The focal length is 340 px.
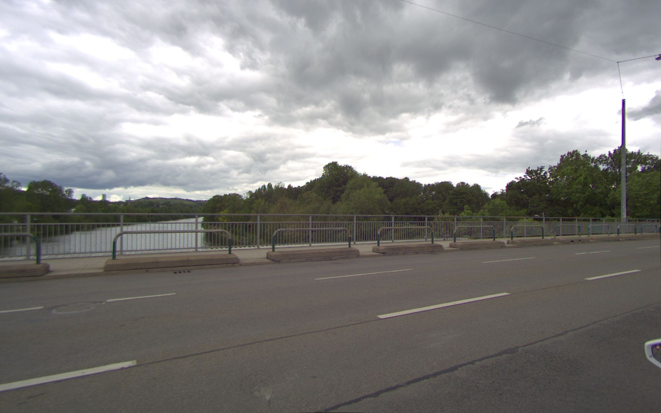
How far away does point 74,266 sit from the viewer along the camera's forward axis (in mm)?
8066

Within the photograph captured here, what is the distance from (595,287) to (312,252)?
7.38m

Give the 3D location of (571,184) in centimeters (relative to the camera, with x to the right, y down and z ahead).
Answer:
(4094, -399, 5825)

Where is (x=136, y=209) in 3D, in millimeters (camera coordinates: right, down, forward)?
(-6461, 15, 11130)

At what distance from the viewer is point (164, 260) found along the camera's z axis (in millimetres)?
8955

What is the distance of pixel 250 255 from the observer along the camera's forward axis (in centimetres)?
1046

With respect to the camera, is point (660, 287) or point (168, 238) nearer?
point (660, 287)

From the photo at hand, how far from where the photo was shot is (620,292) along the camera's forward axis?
615cm

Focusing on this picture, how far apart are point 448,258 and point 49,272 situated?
1040cm

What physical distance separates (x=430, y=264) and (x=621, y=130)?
112ft

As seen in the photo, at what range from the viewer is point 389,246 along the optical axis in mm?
12861

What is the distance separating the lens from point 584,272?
7.96m

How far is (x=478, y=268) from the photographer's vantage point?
854 cm

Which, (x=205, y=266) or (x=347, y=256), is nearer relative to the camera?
(x=205, y=266)

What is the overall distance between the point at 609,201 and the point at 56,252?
7460 cm

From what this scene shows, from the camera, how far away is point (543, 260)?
1028 cm

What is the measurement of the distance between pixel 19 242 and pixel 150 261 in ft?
14.2

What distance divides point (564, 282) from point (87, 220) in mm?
12822

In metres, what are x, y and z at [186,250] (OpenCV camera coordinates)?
(-4.94, 1.32, 11.38)

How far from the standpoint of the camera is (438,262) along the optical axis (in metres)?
9.57

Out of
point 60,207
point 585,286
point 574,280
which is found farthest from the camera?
point 60,207

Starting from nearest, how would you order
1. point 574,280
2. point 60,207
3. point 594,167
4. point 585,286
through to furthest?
point 585,286 < point 574,280 < point 60,207 < point 594,167
